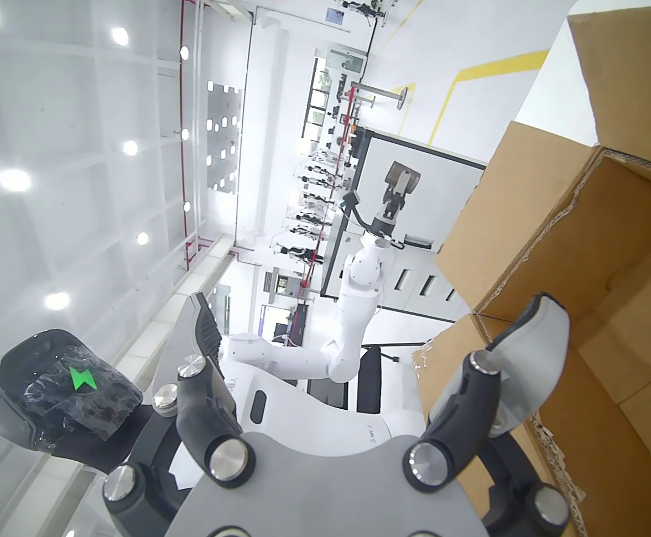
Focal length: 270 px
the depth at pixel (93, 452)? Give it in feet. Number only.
1.4
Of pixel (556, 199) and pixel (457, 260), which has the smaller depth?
pixel (556, 199)
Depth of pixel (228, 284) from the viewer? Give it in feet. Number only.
20.5
